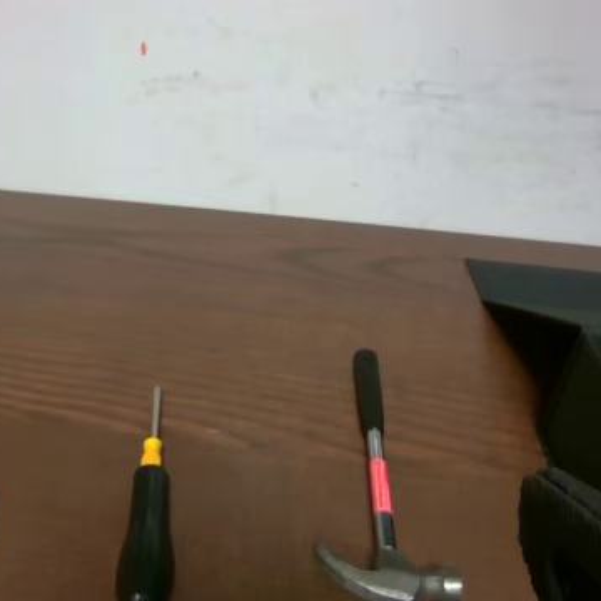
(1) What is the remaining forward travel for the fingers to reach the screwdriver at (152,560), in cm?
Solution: Close to 9.6 cm.
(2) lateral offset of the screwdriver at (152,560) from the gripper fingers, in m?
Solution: Looks like 0.047 m left.
